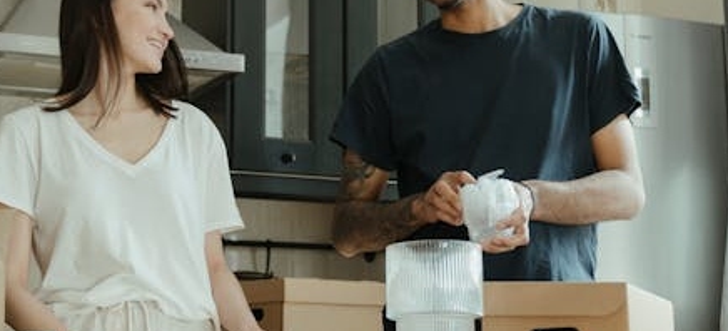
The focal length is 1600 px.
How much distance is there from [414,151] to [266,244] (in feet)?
5.61

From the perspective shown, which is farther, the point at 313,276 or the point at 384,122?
the point at 313,276

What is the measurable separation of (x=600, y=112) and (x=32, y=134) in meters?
0.94

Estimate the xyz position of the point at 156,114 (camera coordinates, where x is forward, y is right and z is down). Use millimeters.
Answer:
(2325, -301, -74)

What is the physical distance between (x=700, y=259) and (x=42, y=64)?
1694 millimetres

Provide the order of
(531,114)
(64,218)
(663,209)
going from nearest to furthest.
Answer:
(64,218), (531,114), (663,209)

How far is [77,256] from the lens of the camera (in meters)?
2.16

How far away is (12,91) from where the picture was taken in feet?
13.4

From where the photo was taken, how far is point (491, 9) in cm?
271

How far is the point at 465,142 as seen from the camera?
2.59 meters

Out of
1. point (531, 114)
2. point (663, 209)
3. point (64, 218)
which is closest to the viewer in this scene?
point (64, 218)

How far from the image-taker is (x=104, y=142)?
2242 mm

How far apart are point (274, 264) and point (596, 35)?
1859mm

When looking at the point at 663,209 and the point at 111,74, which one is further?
the point at 663,209

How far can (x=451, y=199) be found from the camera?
229 centimetres

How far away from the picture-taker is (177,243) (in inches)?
86.9

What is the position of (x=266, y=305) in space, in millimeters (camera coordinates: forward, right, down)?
(3725, -226, 323)

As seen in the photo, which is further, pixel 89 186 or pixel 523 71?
pixel 523 71

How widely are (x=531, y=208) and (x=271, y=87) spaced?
186 centimetres

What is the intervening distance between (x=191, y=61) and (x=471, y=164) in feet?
4.63

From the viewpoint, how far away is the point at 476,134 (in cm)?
259

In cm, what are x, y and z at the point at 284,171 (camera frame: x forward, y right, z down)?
(402, -20, 1)

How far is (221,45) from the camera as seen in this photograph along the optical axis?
13.4 ft
